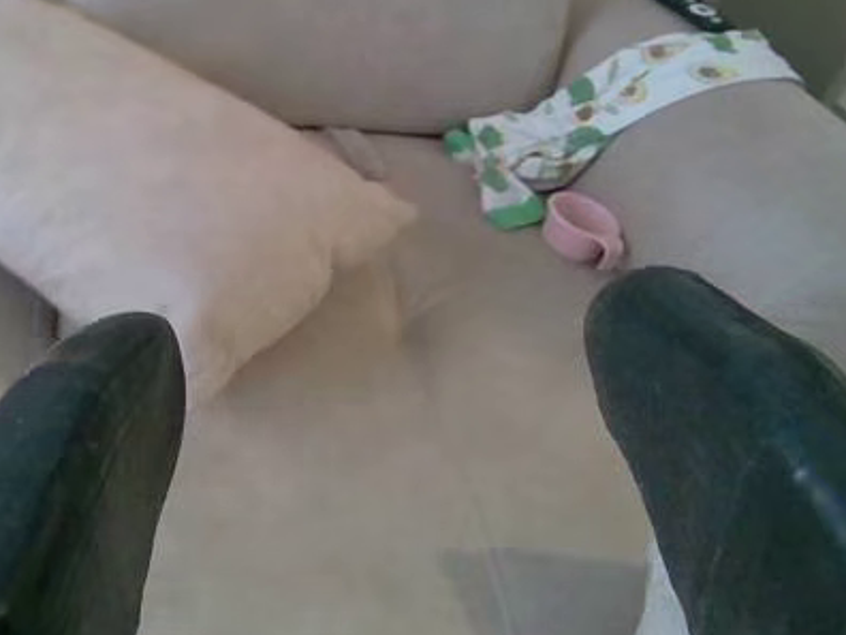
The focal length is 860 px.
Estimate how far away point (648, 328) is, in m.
0.09
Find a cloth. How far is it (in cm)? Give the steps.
Pixel: (524, 155)
Edge pixels: (478, 185), (756, 34)
Size in pixels = √((756 − 478)² + (185 − 34)²) = 316 px
Physical size ≈ 37.5 cm
Distance = focal length × physical size / size in pixels = 860 × 37.5 / 316 = 102.1 cm
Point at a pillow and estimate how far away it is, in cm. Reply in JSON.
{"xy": [116, 180], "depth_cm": 64.7}
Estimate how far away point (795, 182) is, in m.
0.82
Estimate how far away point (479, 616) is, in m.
0.57
